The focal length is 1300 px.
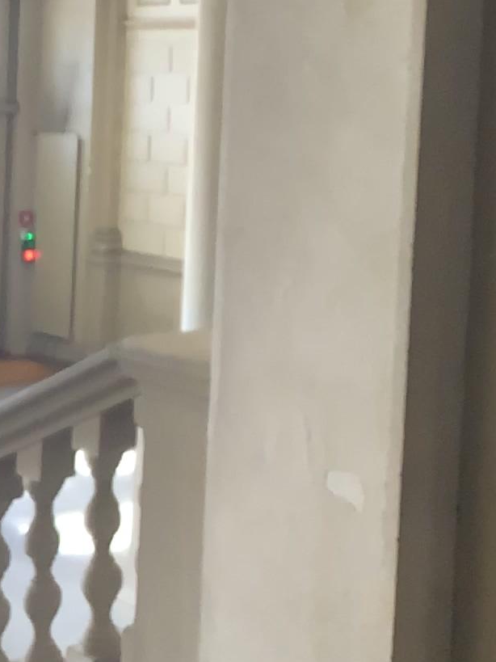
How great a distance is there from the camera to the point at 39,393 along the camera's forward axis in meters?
3.78

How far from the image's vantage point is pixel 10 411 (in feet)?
12.7

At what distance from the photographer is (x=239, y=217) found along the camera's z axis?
8.69 ft

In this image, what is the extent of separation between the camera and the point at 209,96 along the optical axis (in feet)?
8.76

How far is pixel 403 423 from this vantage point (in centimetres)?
239

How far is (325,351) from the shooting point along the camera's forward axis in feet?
8.25

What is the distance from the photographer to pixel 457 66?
93.5 inches

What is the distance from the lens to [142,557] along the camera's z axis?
3.30 metres

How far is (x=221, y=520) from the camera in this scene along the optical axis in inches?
109
